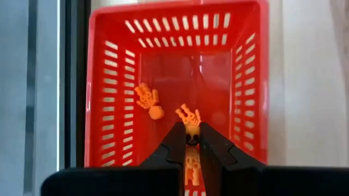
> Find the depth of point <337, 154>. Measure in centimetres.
It's roughly 13.8 cm from the lens.
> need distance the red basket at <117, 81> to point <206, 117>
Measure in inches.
approx 3.2 in
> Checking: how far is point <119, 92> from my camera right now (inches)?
It's 5.7 in away.
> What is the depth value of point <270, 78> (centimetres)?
That's 14.8 cm.
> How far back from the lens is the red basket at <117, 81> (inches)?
The depth is 5.6 in.
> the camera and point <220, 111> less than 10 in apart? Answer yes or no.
Yes
